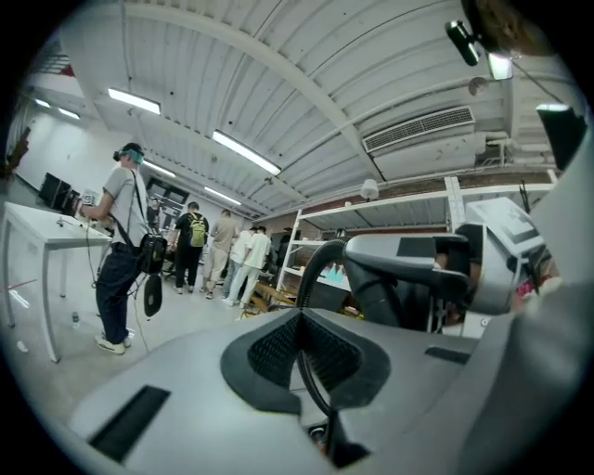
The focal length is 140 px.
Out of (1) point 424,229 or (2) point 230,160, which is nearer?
(1) point 424,229

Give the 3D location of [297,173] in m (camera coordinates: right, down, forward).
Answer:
(-0.067, -1.412, 2.872)

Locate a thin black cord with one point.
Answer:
(311, 391)

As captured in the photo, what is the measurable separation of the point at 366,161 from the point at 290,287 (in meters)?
2.695

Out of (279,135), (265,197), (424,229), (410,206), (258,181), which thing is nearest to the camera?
(410,206)

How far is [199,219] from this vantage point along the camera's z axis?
2173 mm

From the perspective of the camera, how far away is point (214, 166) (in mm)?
3186

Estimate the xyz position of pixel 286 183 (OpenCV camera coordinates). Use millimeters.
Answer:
(-354, -1391, 3338)

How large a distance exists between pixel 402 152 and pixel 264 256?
111.11 inches

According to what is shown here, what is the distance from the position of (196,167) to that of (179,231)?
8.396 ft

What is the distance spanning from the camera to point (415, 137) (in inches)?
43.61

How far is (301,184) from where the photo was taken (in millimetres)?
3220

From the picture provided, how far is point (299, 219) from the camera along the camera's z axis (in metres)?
2.327

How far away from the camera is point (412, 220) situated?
136.6cm

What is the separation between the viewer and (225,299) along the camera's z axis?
256.1 centimetres

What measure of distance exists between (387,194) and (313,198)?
185.7 centimetres

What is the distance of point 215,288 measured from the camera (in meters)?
3.117

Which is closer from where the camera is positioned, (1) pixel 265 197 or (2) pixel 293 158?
(2) pixel 293 158
